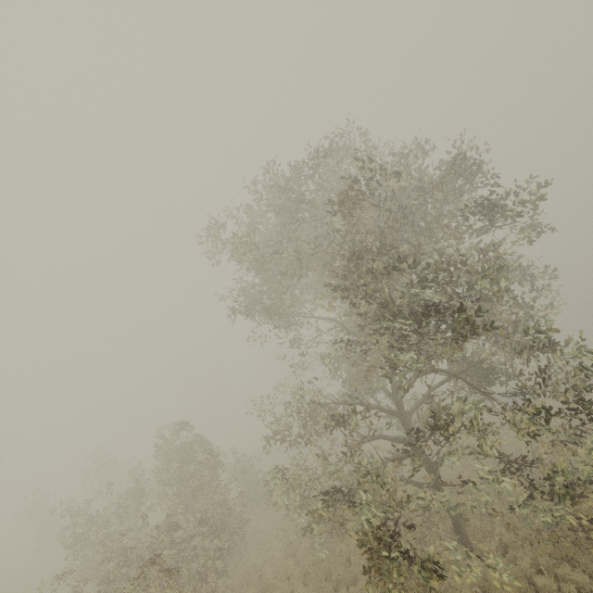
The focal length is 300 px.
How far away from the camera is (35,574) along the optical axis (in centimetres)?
2227

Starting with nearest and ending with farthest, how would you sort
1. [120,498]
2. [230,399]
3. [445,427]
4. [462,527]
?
[445,427]
[462,527]
[120,498]
[230,399]

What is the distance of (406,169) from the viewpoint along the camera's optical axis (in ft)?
34.2

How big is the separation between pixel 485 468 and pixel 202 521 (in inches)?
473

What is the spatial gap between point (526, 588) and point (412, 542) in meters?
4.81

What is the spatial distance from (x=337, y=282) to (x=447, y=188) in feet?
16.3

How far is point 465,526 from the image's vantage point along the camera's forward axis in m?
12.2

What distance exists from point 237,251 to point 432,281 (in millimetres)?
6181

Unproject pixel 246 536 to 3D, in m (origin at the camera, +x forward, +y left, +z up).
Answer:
(18.06, 3.02, -14.59)

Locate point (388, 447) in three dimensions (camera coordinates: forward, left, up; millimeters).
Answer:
(24953, -7759, -12749)

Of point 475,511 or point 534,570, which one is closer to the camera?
point 534,570

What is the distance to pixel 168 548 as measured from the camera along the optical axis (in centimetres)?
1207

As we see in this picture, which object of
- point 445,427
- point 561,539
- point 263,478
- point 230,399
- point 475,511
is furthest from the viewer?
point 230,399

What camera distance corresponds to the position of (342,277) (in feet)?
25.9

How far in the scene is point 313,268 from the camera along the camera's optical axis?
11.9 meters

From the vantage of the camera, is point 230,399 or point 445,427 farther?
point 230,399

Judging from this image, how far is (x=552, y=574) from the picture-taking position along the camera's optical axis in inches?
358

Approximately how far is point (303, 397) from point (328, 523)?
16.6 feet

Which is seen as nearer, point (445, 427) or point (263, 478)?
point (445, 427)

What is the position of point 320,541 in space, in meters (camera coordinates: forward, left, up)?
(12.66, -1.01, -10.47)
